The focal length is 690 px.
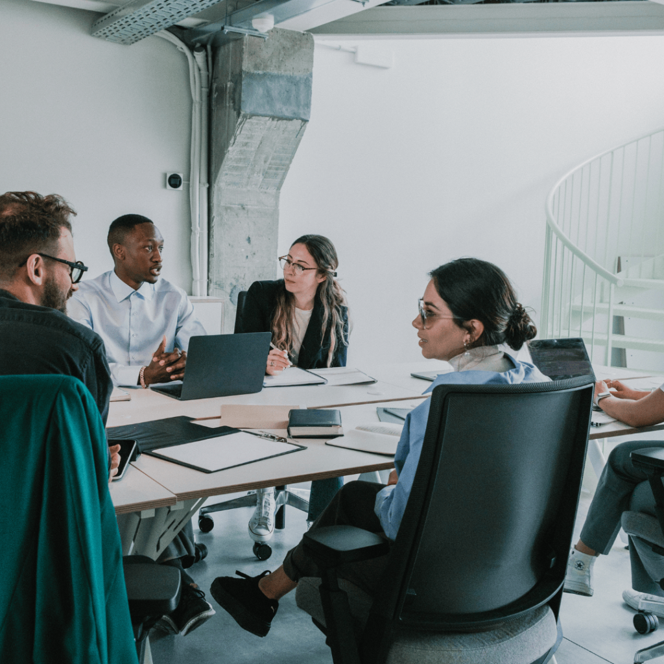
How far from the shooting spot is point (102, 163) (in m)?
4.48

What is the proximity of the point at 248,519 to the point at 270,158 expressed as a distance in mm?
2677

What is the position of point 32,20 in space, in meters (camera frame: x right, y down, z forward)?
(-1.81, -1.89, 4.18)

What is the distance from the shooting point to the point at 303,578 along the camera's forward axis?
1522 millimetres

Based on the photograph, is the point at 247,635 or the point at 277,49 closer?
the point at 247,635

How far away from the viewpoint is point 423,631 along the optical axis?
50.4 inches

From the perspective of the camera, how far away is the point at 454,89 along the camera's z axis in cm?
571

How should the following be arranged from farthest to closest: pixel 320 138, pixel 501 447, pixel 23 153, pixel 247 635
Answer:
pixel 320 138, pixel 23 153, pixel 247 635, pixel 501 447

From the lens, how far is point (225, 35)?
452cm

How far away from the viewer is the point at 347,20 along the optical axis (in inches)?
183

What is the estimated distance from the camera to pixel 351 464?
5.78ft

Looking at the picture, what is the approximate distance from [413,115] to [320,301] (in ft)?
9.54

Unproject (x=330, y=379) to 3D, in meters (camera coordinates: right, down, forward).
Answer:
(-0.01, 0.20, 2.89)

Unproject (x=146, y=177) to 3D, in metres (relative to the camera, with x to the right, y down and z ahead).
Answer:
(-1.25, -1.04, 4.66)

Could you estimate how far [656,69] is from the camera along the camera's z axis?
629 centimetres

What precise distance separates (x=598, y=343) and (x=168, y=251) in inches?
128

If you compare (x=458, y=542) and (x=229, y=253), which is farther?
(x=229, y=253)

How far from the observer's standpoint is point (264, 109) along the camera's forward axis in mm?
4527

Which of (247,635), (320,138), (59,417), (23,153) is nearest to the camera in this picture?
(59,417)

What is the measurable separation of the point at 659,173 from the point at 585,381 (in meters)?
5.62

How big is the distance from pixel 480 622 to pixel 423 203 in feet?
15.7

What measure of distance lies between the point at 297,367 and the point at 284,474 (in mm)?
1558
